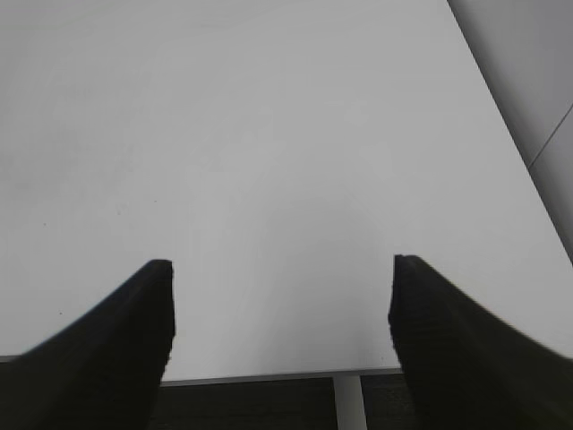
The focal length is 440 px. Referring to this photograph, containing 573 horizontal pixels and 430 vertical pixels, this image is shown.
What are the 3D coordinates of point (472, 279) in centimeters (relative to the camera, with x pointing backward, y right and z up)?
(-36.5, 15.2, -6.7)

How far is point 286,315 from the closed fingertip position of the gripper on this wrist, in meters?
0.24

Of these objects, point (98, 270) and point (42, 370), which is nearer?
point (42, 370)

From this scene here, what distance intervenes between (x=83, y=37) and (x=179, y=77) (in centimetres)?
14.6

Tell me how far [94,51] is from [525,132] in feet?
1.64

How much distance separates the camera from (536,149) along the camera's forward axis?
0.46 metres

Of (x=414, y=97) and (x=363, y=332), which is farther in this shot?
(x=414, y=97)

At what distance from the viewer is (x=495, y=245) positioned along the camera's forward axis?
38.2 cm

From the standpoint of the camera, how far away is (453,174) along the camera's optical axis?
426 millimetres

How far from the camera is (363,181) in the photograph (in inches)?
16.58

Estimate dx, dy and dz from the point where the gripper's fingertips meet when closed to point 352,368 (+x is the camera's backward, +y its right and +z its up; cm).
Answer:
(-20.5, 4.8, -10.0)

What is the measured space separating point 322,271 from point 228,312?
84 mm

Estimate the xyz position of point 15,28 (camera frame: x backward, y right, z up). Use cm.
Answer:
(-55.4, -34.2, 21.3)

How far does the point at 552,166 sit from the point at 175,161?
1.222ft

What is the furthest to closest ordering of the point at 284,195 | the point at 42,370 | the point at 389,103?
the point at 389,103, the point at 284,195, the point at 42,370

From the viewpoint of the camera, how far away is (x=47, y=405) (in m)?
0.06

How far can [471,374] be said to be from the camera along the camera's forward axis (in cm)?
7.6

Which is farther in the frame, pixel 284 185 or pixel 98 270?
pixel 284 185

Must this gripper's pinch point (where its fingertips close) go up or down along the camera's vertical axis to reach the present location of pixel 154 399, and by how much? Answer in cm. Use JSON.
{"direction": "down", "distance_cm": 2.2}

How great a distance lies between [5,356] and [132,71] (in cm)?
32.1

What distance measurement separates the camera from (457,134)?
454 millimetres

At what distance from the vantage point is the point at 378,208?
0.40 m

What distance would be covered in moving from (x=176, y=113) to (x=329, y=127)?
16.4 centimetres

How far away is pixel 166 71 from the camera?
51.0 centimetres

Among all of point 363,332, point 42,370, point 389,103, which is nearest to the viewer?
point 42,370

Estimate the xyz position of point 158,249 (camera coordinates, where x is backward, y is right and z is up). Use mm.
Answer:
(-382, -112, -44)

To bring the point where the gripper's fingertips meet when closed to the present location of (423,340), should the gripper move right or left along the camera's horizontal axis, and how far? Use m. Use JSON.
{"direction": "right", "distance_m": 0.031}
